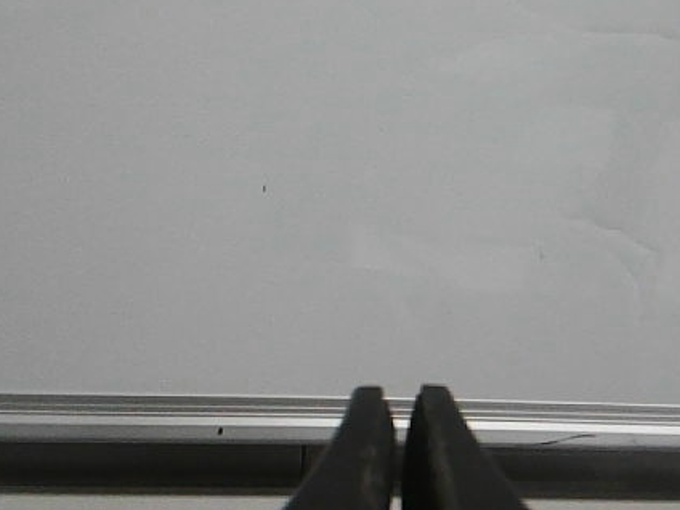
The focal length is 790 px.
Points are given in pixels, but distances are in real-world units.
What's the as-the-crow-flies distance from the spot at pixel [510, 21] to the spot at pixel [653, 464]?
Around 7.2 in, point to point.
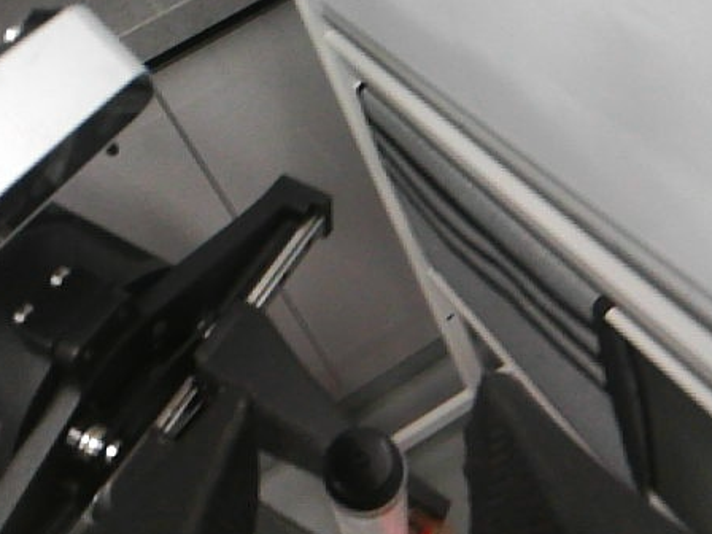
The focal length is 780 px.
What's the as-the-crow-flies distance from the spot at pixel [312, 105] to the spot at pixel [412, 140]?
Around 11.6 in, point to point.
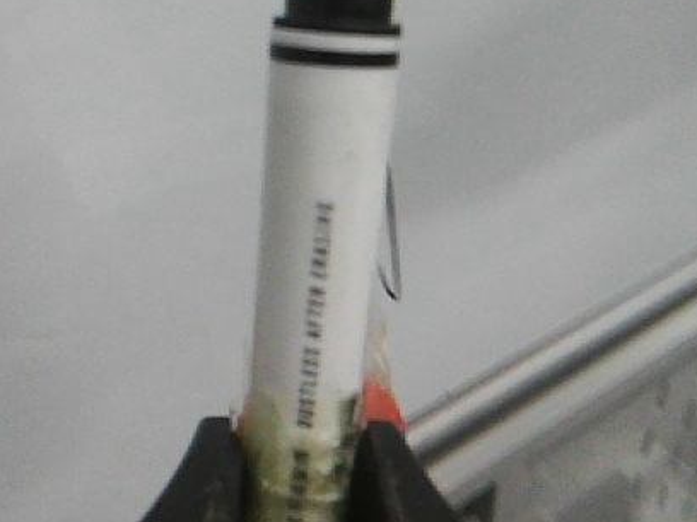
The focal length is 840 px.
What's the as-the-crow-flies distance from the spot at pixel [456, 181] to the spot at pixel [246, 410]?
Around 7.5 in, point to point.
